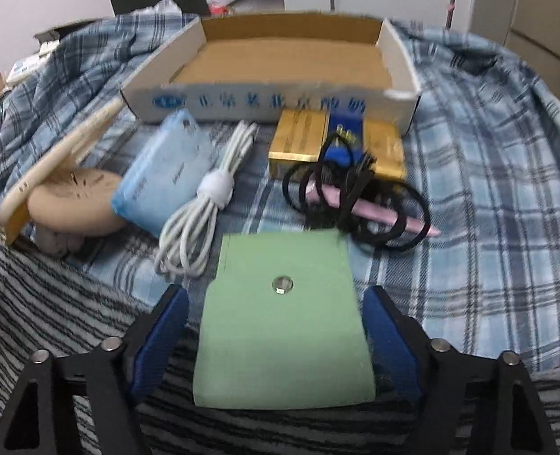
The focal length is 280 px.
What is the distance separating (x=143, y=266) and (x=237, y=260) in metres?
0.065

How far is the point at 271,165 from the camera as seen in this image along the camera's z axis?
0.553ft

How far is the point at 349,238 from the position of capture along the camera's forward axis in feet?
0.501

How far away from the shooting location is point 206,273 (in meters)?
0.148

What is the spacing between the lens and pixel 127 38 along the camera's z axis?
27.8 centimetres

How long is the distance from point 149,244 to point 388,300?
141 millimetres

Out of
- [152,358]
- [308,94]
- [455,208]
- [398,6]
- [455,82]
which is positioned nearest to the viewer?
[152,358]

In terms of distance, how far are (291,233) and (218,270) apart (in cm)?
4.3

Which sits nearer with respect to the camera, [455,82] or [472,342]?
[472,342]

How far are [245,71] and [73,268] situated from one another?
24.3cm

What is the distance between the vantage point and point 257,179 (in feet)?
0.586

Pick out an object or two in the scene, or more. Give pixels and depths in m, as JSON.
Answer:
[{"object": "case", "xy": [59, 158], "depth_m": 0.134}, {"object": "green pouch", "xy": [282, 318], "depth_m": 0.112}, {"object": "blue mask pack", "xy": [166, 181], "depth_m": 0.149}]

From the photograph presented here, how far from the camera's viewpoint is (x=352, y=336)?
0.104 meters

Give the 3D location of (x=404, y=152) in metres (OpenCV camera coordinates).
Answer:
(0.093, -0.055, 0.183)

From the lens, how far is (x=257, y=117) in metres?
0.199

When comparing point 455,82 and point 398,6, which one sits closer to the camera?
point 455,82

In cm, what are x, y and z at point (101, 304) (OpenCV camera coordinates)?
(-9.9, 4.4, 12.5)

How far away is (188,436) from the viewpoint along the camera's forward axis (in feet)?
0.315
